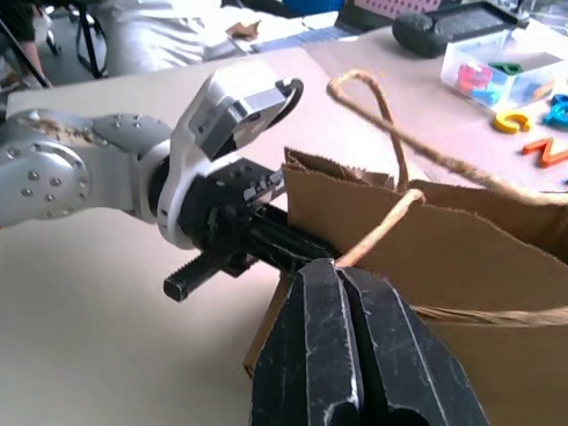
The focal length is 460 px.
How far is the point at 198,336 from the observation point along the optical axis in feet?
1.02

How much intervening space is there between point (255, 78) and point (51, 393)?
9.03 inches

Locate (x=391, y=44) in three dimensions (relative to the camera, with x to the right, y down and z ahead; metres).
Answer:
(0.155, -0.243, 0.660)

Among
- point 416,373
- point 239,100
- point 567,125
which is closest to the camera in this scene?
point 416,373

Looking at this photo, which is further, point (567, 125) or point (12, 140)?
point (567, 125)

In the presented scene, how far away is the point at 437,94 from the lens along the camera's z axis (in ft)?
1.82

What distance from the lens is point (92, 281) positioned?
35.0 cm

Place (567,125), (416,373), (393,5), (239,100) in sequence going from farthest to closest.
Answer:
1. (393,5)
2. (567,125)
3. (239,100)
4. (416,373)

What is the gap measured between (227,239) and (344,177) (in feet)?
0.23

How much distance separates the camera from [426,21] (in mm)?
624

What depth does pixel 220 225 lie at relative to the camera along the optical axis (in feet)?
0.78

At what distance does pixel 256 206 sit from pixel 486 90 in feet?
1.33

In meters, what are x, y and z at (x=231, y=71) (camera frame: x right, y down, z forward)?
(-0.025, -0.068, 0.223)

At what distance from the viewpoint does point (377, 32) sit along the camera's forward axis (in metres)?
0.69

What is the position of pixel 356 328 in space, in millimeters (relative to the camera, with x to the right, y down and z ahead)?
(11, 18, 71)

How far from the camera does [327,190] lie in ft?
0.66

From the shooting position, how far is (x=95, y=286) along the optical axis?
346 millimetres

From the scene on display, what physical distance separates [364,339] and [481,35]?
68.3cm

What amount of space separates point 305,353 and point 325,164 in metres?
0.16

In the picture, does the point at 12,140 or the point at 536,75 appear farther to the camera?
the point at 536,75

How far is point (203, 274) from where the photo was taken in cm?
22.4

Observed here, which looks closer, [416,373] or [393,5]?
[416,373]

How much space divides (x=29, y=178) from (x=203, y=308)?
0.14 metres
